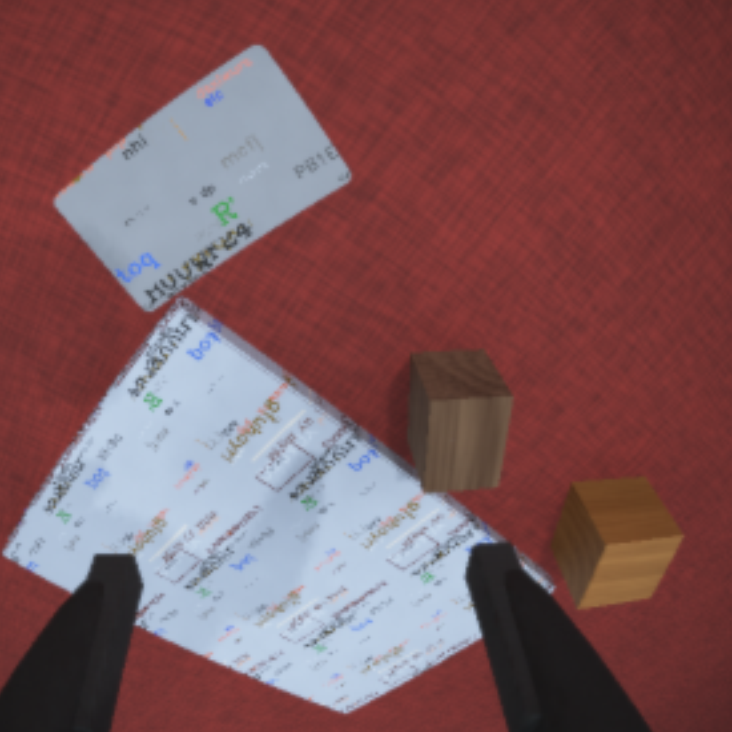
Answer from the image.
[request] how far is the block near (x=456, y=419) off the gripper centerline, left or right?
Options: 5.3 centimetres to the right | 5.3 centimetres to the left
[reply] 5.3 centimetres to the right
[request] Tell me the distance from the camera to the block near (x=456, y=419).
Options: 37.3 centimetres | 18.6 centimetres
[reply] 18.6 centimetres
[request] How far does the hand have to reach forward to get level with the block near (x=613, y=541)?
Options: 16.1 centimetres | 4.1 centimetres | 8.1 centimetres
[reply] 8.1 centimetres
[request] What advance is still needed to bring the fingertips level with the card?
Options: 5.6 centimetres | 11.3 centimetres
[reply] 11.3 centimetres
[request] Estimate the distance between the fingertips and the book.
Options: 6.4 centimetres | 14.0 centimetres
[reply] 14.0 centimetres
